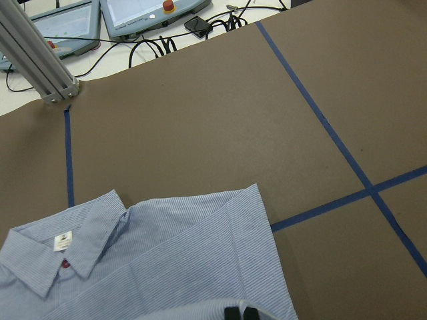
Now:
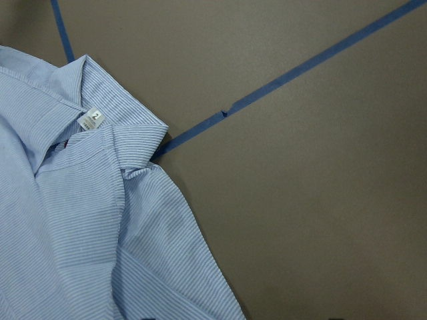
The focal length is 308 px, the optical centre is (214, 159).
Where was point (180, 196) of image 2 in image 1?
out of view
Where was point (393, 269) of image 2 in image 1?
out of view
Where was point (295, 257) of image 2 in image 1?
out of view
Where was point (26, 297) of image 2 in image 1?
out of view
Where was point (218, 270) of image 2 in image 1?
out of view
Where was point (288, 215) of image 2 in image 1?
out of view
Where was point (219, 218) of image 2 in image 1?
out of view
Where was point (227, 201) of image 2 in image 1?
out of view
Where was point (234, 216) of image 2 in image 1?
out of view
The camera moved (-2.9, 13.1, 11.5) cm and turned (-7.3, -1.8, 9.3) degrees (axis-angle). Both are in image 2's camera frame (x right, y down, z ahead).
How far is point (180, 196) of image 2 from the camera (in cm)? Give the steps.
Match in image 1: out of view, so can't triangulate
Depth by eye ≈ 25.6 cm
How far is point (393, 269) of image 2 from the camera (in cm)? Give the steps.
Match in image 1: out of view, so can't triangulate
Depth by eye ≈ 20.0 cm
